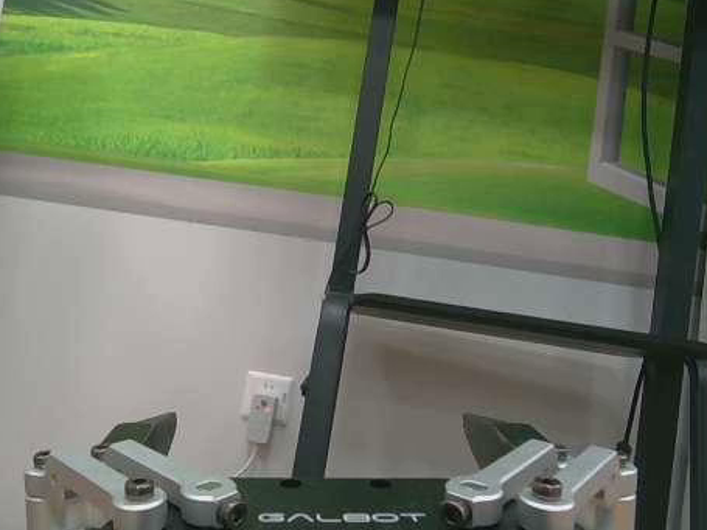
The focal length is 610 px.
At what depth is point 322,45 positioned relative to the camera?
3.848ft

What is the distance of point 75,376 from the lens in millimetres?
1089

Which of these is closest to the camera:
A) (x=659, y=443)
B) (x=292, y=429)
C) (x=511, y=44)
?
(x=659, y=443)

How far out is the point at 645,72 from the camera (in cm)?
117.3

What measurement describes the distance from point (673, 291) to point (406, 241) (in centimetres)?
43.3

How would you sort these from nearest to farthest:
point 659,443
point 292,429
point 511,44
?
1. point 659,443
2. point 292,429
3. point 511,44

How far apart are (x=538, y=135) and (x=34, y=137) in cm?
95.6

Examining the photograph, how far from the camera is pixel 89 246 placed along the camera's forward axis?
1.12 meters

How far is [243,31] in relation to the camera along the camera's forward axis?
3.844ft

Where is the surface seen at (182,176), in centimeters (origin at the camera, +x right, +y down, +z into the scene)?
(-32.5, -16.8, 113.6)

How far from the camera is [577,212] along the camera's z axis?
1.15 m

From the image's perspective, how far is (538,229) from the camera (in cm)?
114.7

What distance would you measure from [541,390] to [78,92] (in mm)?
1034

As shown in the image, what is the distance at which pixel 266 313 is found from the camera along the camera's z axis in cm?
111.4

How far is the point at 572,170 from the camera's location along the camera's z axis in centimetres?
116.2

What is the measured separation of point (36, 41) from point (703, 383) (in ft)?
4.20

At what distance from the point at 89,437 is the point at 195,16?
83.0 cm

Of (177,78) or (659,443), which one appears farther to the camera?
(177,78)

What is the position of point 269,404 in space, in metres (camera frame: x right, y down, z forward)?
(-0.149, 0.247, 1.058)

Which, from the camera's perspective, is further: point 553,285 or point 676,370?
point 553,285

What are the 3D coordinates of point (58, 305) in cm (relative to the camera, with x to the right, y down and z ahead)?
(-55.9, 7.6, 110.2)

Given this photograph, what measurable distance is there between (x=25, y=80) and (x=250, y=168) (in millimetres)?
486
